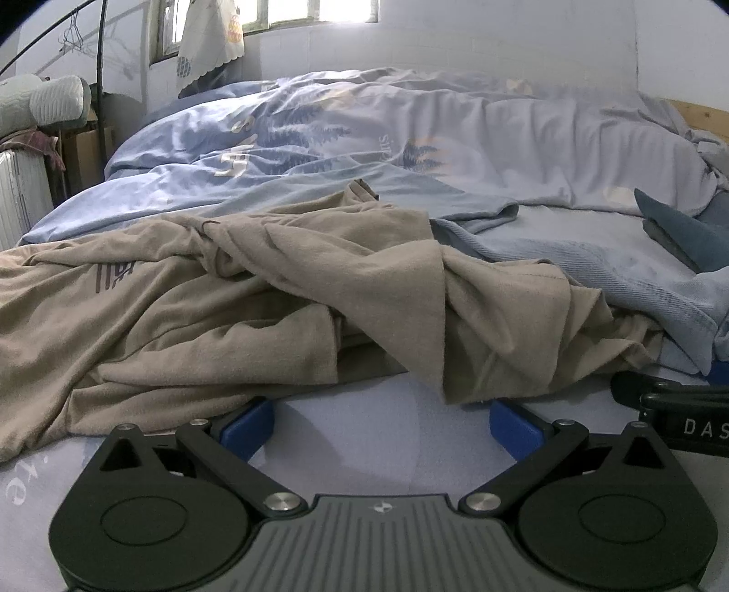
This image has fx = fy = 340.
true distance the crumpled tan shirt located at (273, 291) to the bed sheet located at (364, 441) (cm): 9.1
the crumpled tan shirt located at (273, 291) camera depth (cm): 17.2
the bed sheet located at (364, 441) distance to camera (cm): 13.0
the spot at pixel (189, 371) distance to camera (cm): 13.2
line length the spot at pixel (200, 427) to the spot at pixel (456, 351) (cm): 9.9
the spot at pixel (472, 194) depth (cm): 42.5
